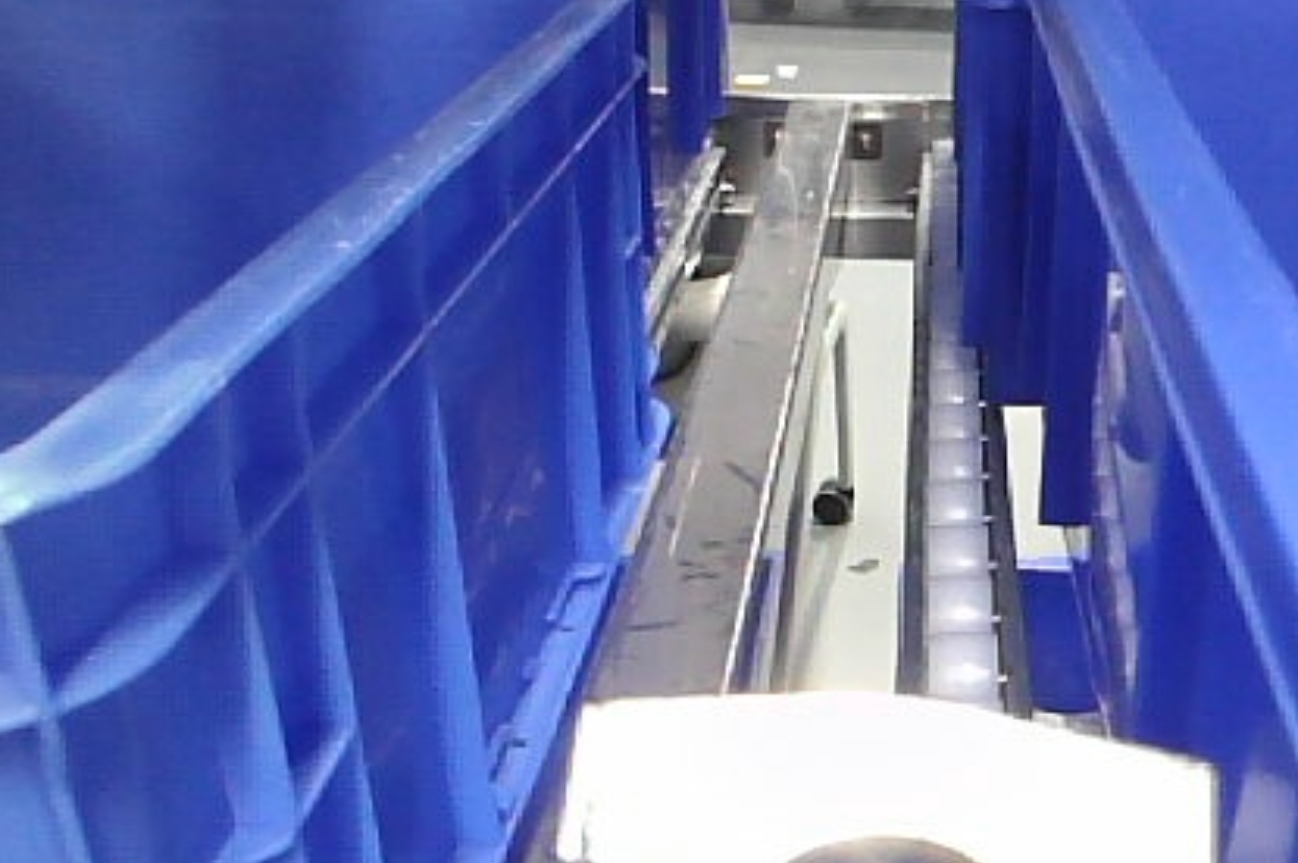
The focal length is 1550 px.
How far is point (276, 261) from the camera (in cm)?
25.0
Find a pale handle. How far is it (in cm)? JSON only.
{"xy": [889, 805], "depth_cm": 11.2}
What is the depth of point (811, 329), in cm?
61.0
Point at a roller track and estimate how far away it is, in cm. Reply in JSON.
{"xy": [946, 511], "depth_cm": 47.6}
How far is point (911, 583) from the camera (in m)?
0.462
